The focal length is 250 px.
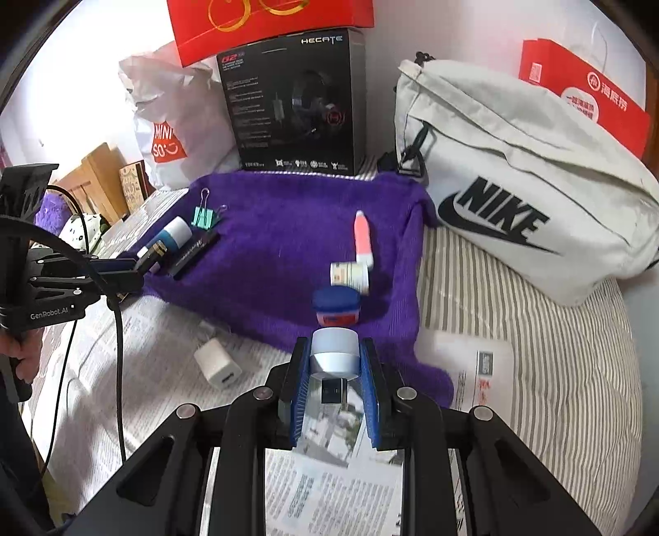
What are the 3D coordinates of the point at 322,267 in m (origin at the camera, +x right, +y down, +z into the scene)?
(-0.012, -0.013, 0.251)

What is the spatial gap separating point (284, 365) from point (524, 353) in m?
0.212

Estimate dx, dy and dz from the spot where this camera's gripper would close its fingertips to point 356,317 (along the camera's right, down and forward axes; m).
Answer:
(0.015, -0.008, 0.066)

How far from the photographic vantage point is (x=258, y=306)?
22.6cm

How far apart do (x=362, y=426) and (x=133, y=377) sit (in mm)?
225

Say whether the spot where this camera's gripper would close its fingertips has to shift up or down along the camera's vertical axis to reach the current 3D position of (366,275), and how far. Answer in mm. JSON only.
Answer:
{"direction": "up", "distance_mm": 41}

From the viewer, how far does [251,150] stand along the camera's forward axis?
382 millimetres

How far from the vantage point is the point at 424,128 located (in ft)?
0.716

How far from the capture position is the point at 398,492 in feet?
0.405

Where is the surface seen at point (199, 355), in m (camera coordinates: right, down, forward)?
(-0.108, 0.060, 0.175)

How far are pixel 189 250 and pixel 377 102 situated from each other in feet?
1.190

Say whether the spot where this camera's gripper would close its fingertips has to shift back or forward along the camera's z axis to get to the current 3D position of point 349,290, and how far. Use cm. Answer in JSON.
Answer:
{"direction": "forward", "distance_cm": 6.0}

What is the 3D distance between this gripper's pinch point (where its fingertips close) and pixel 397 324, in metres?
0.058

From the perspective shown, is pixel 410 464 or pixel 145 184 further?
pixel 145 184

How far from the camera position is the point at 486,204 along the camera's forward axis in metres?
0.210

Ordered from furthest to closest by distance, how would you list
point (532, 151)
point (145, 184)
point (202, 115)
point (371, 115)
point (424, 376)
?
point (145, 184) → point (371, 115) → point (202, 115) → point (532, 151) → point (424, 376)

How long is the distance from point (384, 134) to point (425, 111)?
18.9cm

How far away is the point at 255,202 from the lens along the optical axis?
13.19 inches

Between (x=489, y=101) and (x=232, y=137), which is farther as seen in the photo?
(x=232, y=137)

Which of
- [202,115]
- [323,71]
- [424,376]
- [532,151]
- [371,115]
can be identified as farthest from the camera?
[371,115]

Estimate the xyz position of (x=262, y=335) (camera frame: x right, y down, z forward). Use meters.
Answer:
(-0.056, 0.042, 0.188)

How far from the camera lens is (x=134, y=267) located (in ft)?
0.593

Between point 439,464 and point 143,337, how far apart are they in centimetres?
28.8

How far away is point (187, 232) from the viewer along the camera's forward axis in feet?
0.925

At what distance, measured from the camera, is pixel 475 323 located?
204 mm

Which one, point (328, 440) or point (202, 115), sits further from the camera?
point (202, 115)

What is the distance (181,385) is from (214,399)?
0.126 feet
